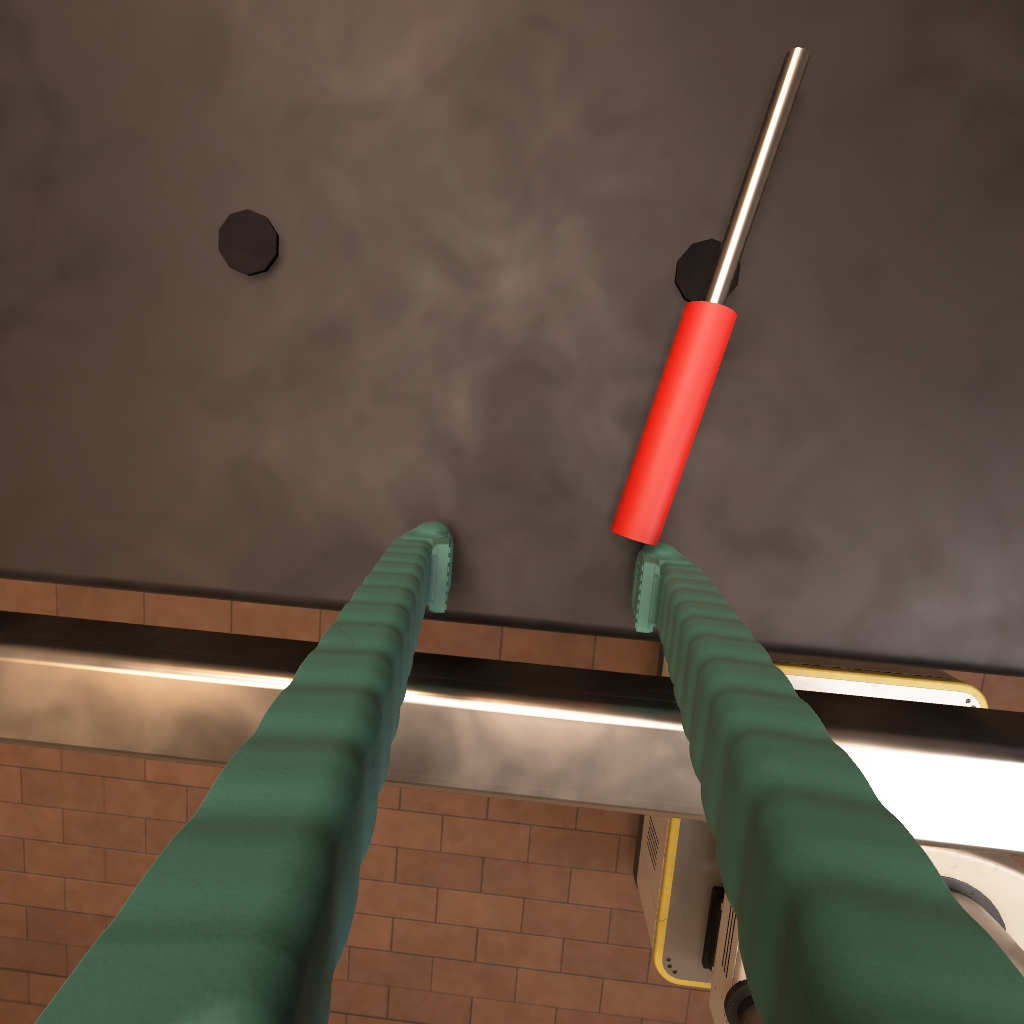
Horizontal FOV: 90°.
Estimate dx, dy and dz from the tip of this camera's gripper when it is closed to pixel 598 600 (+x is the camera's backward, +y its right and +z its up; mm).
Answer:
(-11, 35, -18)

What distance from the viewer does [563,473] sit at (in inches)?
11.93

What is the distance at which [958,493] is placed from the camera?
0.293 metres

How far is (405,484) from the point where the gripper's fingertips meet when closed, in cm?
9.9

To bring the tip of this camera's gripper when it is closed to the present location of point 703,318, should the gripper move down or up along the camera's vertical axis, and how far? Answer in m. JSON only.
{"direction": "up", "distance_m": 0.137}

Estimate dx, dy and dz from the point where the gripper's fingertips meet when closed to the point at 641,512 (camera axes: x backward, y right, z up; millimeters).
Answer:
(24, 53, 36)

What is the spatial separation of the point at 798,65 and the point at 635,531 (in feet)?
0.812

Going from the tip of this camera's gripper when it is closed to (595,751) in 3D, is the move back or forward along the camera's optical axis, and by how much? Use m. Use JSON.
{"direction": "back", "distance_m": 0.036}

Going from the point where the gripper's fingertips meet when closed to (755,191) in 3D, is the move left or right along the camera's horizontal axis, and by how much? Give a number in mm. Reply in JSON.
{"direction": "right", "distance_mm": 108}

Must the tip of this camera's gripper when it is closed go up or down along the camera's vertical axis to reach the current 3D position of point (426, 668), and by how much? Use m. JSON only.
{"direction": "down", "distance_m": 0.054}

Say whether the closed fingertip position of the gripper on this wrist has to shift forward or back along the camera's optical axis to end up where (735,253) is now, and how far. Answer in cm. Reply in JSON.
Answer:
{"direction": "back", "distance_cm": 3.5}

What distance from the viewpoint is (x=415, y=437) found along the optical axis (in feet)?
1.001

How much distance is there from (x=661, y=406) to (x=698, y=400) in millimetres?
19

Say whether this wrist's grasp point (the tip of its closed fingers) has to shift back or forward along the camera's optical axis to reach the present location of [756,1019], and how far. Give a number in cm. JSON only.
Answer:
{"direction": "forward", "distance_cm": 35.7}

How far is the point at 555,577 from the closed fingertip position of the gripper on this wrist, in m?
0.014

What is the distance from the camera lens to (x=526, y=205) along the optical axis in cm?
28.7

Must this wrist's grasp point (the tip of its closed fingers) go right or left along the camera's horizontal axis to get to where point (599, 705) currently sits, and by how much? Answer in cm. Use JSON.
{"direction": "right", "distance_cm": 2.8}

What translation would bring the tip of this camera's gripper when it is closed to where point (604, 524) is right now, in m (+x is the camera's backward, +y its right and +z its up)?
(-0.005, 0.038, 0.029)

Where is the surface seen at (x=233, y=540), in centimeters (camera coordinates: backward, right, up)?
(-31.9, -17.5, -1.8)

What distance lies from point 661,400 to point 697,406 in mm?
19
